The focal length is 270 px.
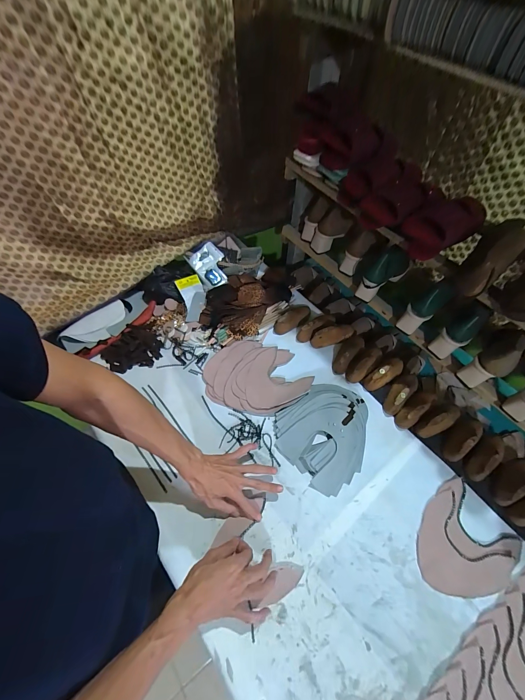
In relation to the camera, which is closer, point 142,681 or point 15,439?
point 15,439

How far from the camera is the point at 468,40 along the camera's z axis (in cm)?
37.1

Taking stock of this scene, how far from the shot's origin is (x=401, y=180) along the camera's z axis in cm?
58.7

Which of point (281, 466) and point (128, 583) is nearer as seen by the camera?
point (128, 583)

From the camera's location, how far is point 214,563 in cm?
44.7

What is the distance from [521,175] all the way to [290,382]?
2.432 ft

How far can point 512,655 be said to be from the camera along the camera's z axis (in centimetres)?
45.8

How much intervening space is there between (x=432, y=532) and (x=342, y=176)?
0.80 m

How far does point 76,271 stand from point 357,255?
810 mm

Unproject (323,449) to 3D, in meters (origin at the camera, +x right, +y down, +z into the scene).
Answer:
(0.134, 0.219, 0.600)

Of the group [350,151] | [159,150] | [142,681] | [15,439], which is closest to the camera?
[15,439]

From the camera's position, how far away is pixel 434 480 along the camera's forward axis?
0.60 metres

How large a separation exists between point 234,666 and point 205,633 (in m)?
0.06

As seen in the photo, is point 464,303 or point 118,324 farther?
point 118,324

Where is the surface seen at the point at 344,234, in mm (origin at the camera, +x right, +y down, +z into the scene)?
(261, -367, 861)

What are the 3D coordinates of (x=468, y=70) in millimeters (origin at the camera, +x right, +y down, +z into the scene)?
(297, -403, 392)

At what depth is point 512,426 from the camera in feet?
2.70

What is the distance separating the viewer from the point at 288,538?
1.761ft

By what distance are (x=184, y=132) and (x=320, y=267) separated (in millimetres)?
664

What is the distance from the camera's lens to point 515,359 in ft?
1.75

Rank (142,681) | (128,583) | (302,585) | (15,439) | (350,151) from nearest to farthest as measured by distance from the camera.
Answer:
(15,439)
(142,681)
(128,583)
(302,585)
(350,151)

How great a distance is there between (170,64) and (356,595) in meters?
1.16

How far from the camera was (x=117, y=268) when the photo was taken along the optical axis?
0.84 metres
